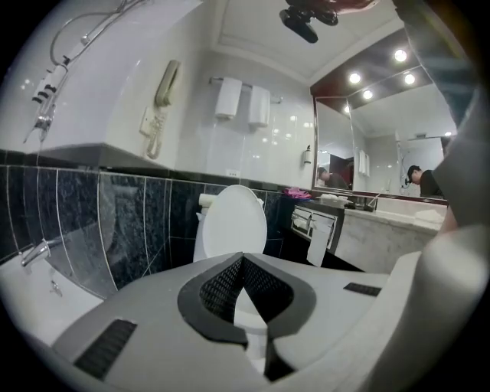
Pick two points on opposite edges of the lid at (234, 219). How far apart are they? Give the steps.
Actual size ≈ 33.4 cm
Edges: (204, 222), (265, 217)
Apparent size = √((265 − 204)² + (222 − 217)²) = 61 px
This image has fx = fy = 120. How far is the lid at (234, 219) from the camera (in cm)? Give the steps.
Distance = focal length × actual size ÷ apparent size = 120 × 33.4 ÷ 61 = 65.7 cm
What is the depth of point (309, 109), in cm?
95.7
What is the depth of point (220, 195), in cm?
59.8
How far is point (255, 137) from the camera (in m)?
0.829
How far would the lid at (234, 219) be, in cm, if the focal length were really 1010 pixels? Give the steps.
Distance = focal length × actual size ÷ apparent size = 1010 × 33.4 ÷ 61 = 553.0 cm
